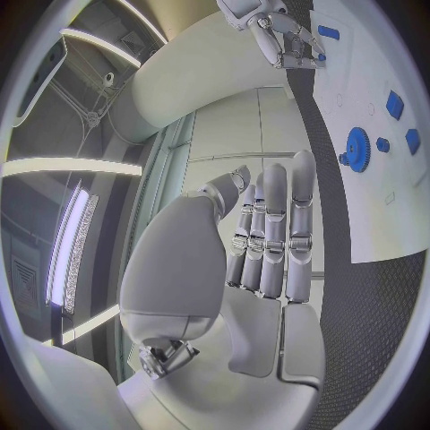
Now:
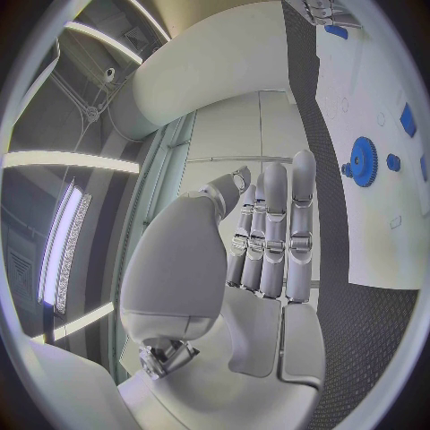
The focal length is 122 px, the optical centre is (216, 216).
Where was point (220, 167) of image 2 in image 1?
[222, 165]
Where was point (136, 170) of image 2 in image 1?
[139, 173]
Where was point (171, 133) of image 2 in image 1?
[171, 134]
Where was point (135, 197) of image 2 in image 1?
[138, 199]
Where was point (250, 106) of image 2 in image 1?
[249, 103]
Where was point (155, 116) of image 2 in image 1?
[155, 119]
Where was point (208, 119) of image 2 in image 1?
[208, 119]
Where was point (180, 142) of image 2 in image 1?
[181, 143]
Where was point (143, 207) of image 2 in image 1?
[146, 209]
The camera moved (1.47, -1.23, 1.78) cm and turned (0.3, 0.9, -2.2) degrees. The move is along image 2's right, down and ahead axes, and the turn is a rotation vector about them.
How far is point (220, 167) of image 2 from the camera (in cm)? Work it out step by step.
In image 1: (222, 165)
Lens distortion: too large to triangulate
Depth ≈ 126.4 cm
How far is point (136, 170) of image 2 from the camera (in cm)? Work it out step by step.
In image 1: (139, 173)
Lens distortion: too large to triangulate
Depth ≈ 132.4 cm
